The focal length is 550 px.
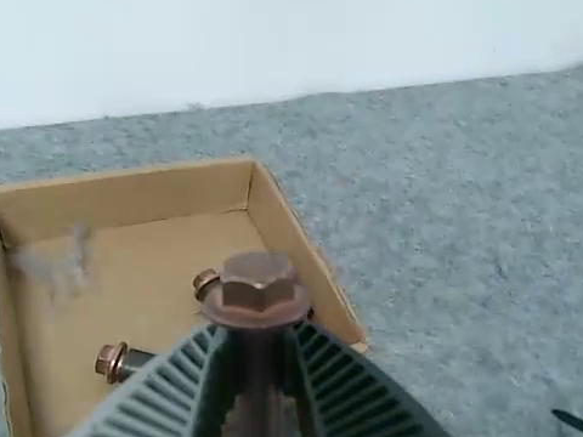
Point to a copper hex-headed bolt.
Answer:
(260, 291)

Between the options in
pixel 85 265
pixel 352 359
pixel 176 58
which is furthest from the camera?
pixel 176 58

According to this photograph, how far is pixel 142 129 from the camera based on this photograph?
1.455 feet

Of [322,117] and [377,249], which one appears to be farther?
[322,117]

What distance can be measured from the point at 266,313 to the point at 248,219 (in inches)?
10.27

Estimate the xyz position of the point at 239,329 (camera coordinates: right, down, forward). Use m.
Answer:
(-0.011, 0.024, 0.115)

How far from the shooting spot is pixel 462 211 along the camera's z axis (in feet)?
1.380

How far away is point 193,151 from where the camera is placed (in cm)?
43.5

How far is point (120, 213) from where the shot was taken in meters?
0.346

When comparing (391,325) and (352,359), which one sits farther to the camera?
(391,325)

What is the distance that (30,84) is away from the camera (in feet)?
1.321

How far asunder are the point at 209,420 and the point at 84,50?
366 mm

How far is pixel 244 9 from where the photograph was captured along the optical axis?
43.3 cm

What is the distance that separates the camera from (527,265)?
15.29 inches

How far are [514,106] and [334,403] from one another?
509 millimetres

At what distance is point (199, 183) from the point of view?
0.353 m

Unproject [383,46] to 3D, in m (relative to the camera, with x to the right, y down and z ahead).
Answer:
(0.084, -0.157, 0.513)

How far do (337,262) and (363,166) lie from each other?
10.8 centimetres
